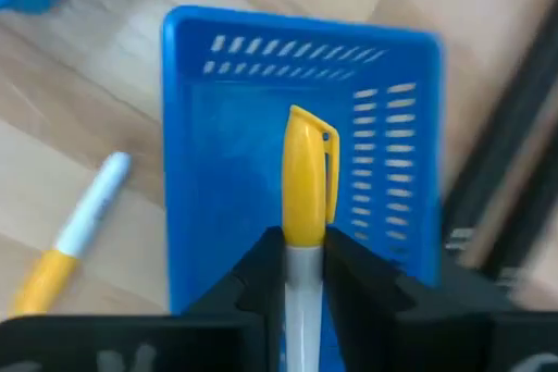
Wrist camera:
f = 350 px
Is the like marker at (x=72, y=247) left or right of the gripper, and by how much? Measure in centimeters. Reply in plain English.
Approximately 10.2 cm left.

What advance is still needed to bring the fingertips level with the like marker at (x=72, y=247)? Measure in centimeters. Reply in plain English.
It's 4.5 cm.

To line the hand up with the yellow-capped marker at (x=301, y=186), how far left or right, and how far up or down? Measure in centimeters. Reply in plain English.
Jog 0.2 cm left and 2.0 cm up.

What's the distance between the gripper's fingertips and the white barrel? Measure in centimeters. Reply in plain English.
Around 1.2 cm, I'd say.

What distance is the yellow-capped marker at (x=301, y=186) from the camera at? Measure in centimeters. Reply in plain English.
9.7 cm.

